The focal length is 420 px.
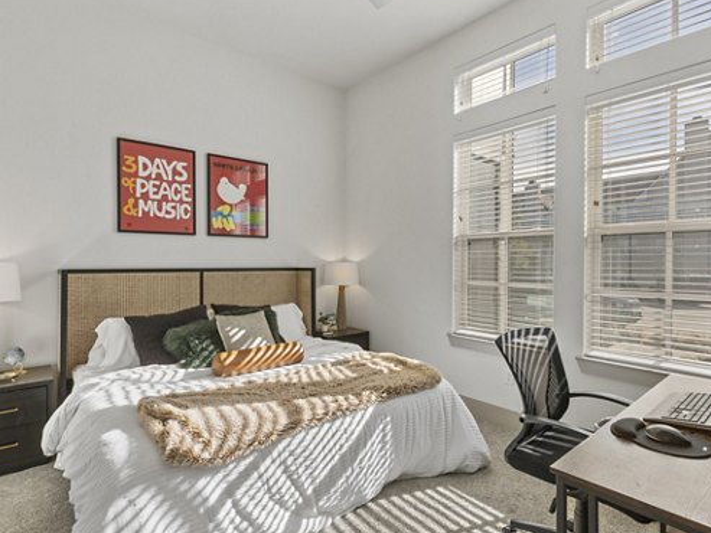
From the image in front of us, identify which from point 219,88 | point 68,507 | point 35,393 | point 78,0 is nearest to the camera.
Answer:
point 68,507

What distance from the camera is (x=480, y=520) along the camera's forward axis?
2.06 m

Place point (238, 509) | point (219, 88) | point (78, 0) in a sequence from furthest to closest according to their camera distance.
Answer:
point (219, 88) → point (78, 0) → point (238, 509)

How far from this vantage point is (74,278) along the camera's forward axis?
2.93 metres

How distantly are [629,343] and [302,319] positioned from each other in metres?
2.56

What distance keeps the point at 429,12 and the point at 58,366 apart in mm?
3753

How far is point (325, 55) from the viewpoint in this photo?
3.86 meters

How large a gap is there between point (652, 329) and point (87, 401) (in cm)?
311

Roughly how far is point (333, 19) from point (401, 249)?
2.00 meters

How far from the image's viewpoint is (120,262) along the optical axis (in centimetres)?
320

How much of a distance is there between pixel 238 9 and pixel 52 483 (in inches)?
134

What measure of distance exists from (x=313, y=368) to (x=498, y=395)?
1.55m

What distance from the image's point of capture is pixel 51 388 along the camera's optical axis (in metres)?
2.60

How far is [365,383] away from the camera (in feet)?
7.55

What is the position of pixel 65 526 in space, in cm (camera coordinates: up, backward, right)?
(-126, -200, -140)

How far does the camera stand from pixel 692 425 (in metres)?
1.38

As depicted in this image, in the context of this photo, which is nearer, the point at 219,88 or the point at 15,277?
the point at 15,277

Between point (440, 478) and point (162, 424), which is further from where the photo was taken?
point (440, 478)

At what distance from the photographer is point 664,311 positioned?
7.95ft

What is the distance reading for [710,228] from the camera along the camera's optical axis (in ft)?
7.33

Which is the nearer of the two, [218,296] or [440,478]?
[440,478]

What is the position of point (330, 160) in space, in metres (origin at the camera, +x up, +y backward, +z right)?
(1.14, -4.52, -0.27)

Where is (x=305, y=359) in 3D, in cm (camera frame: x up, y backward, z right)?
(-65, -291, -35)
